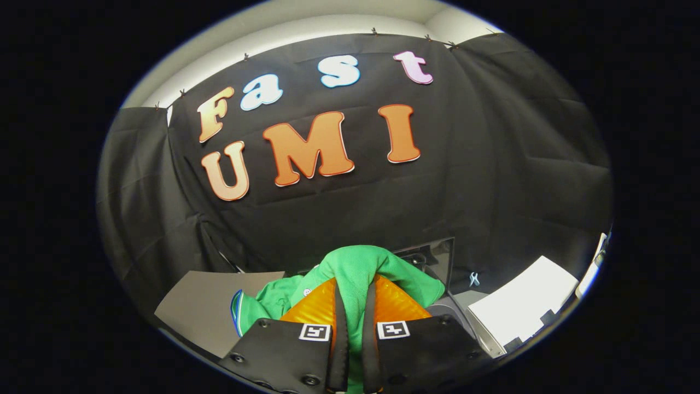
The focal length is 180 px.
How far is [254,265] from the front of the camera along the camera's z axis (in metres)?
1.038

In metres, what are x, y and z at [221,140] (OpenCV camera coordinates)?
(-0.716, -0.392, 0.708)

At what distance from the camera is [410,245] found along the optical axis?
913 millimetres

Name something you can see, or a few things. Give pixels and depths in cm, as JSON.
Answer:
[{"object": "green garment", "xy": [358, 268], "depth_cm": 12.6}]

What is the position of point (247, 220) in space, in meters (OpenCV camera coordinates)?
(-0.597, 0.106, 0.875)

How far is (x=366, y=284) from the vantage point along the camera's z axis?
0.114 meters

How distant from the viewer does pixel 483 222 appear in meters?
0.835

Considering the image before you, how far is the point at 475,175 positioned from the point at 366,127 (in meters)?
0.621

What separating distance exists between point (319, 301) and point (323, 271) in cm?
4.5

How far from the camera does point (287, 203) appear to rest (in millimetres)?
841

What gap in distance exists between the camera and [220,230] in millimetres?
893

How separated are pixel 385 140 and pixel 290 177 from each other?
478mm

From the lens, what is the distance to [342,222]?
0.871 meters

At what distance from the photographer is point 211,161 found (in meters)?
0.730

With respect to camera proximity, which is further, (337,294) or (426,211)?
(426,211)

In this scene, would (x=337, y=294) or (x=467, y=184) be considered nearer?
(x=337, y=294)

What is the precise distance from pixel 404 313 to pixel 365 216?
2.567 ft

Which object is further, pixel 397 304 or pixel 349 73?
pixel 349 73
